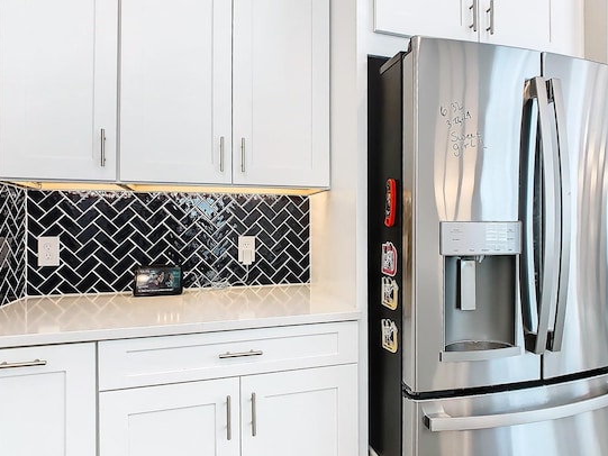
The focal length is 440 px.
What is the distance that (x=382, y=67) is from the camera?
1.58m

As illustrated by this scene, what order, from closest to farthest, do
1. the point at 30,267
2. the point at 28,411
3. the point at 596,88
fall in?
the point at 28,411, the point at 596,88, the point at 30,267

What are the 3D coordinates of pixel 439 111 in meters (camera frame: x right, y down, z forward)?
(0.43, -0.37, 1.39)

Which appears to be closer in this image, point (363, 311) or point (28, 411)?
point (28, 411)

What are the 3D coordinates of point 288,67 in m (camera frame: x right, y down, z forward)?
(-0.06, -0.66, 1.81)

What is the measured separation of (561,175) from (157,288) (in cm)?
161

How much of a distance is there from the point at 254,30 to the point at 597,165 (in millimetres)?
1380

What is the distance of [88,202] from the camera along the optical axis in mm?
1942

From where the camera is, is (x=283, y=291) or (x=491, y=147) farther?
(x=283, y=291)

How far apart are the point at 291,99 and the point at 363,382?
1149mm

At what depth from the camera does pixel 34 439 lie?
1.25 meters

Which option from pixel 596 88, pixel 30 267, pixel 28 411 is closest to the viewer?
pixel 28 411

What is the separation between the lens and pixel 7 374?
123cm

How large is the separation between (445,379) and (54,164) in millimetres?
1529

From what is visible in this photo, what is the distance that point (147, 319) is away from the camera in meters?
1.44

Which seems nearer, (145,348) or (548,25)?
(145,348)

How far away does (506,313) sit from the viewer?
1.45 meters

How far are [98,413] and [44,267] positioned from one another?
0.86 m

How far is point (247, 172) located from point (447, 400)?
1.10 metres

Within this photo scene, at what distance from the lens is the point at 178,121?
168 cm

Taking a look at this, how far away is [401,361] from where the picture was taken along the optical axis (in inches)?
56.7

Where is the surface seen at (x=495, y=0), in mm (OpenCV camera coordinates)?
(782, -932, 1802)

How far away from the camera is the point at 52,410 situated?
127 centimetres
